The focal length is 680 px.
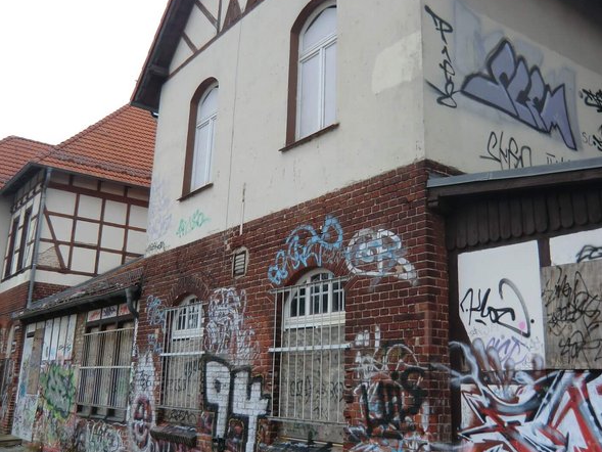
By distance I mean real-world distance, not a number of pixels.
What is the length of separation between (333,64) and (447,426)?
4.39 m

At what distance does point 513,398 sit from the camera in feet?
18.5

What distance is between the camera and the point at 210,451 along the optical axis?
894 cm

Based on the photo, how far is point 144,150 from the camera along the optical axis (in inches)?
832

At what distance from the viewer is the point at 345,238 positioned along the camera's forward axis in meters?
7.16

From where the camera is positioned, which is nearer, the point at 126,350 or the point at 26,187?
the point at 126,350

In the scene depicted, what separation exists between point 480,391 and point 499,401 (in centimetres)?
19

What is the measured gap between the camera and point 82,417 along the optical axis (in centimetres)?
1340

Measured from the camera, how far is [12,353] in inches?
762

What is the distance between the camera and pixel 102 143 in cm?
2047

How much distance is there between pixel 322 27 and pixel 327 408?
4.60 meters

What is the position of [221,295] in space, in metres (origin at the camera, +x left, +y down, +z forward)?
(1.07, 0.93, 9.24)

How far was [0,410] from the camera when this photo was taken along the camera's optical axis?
19.5 meters

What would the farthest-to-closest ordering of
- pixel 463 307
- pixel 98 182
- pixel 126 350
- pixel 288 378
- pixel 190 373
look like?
pixel 98 182 → pixel 126 350 → pixel 190 373 → pixel 288 378 → pixel 463 307

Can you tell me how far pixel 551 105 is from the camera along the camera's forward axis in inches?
314

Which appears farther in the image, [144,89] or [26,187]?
[26,187]

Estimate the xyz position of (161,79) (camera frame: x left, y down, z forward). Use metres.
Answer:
(2.54, -2.68, 12.42)

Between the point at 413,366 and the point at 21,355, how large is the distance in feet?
50.2

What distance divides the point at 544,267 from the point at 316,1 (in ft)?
15.4

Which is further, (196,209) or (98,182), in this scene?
(98,182)

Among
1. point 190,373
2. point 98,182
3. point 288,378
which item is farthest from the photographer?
point 98,182

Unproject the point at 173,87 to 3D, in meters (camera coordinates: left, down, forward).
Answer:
(2.27, -2.46, 12.07)

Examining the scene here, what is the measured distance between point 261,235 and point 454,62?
127 inches
